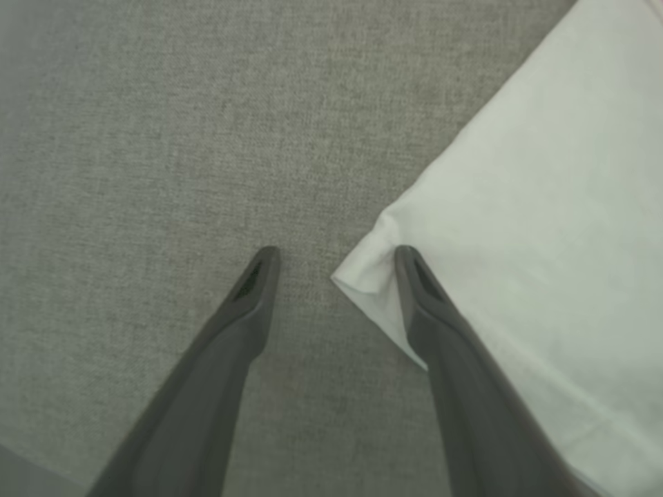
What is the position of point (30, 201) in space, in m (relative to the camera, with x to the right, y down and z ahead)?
(-0.115, -0.018, 0.123)

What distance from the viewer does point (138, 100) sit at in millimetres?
118

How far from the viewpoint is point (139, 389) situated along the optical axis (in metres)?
0.111

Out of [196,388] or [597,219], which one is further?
[597,219]

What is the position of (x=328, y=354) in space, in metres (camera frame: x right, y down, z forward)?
(-0.001, 0.032, 0.102)

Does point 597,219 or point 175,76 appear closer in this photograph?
point 597,219

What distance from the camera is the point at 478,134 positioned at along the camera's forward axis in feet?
0.320

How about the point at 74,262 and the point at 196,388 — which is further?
the point at 74,262

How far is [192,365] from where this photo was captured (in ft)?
0.217

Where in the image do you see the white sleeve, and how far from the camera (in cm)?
[576, 241], 9.2 cm

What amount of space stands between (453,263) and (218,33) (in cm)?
11.1

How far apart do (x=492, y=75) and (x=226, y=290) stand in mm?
104

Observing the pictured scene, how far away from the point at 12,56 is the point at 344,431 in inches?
8.03

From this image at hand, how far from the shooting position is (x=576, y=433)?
9.0 centimetres

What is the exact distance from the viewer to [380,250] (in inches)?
3.91

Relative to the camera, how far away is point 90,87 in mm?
122

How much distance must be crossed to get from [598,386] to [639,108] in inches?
3.11

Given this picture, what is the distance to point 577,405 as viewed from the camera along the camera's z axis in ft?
0.296
